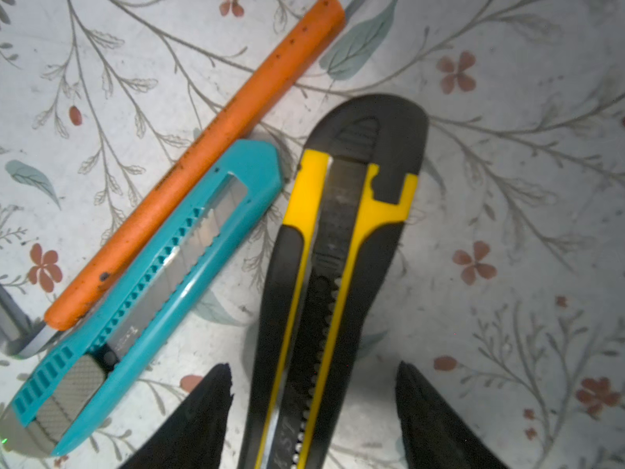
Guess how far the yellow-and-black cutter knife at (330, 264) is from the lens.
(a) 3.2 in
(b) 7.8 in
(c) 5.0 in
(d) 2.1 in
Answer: a
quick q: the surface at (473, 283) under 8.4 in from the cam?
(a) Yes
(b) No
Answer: a
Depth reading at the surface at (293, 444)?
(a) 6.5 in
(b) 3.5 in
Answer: b
